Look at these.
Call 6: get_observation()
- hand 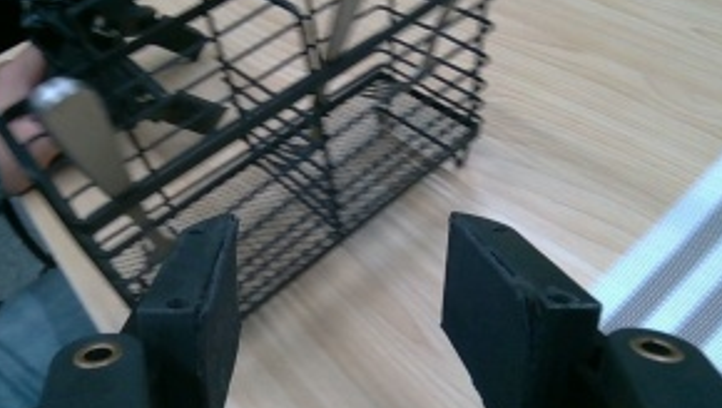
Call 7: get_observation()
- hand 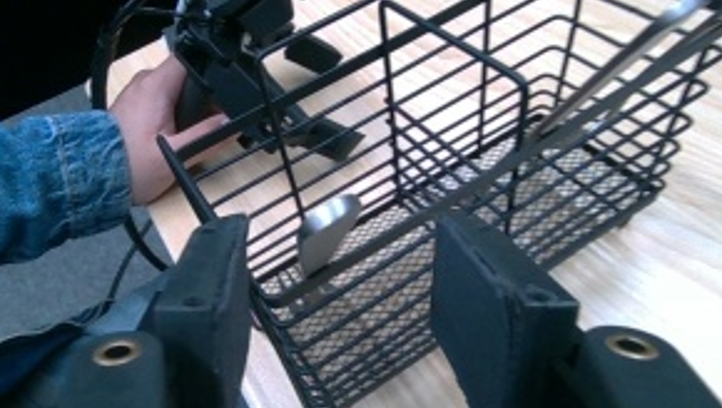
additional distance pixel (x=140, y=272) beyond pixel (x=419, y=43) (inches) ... 27.9
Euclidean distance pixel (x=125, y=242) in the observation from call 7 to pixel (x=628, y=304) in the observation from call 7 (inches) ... 45.2
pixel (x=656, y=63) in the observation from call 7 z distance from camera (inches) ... 7.7
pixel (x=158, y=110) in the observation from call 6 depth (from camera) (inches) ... 12.7
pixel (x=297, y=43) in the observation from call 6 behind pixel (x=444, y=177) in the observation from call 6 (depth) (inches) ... 4.2
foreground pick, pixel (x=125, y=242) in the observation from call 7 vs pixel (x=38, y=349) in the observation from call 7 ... pixel (x=38, y=349) in the observation from call 7
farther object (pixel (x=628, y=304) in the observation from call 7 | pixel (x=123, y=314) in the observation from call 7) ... pixel (x=123, y=314) in the observation from call 7
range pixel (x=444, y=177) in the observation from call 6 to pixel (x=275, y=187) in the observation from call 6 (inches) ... 4.0
